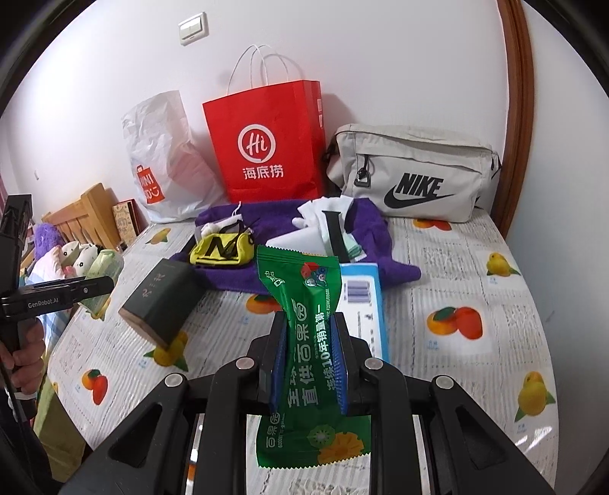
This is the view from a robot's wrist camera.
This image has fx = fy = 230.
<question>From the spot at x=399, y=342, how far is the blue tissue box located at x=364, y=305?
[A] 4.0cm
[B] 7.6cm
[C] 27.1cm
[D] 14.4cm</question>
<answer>B</answer>
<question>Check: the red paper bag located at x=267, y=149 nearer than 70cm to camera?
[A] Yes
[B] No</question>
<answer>A</answer>
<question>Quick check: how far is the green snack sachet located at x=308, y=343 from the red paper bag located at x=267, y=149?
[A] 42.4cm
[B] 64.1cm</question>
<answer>A</answer>
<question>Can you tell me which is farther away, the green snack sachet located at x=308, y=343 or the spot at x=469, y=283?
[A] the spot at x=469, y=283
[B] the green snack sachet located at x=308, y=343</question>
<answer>A</answer>
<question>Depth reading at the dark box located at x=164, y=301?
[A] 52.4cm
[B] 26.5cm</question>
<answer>B</answer>
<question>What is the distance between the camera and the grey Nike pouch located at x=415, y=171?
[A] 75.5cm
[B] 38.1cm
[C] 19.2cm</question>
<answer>B</answer>
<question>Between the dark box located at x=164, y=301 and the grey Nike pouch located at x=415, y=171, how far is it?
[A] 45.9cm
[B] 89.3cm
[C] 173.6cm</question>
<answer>A</answer>
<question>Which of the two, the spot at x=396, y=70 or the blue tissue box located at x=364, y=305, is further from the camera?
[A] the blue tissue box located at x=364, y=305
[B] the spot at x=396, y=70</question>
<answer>B</answer>
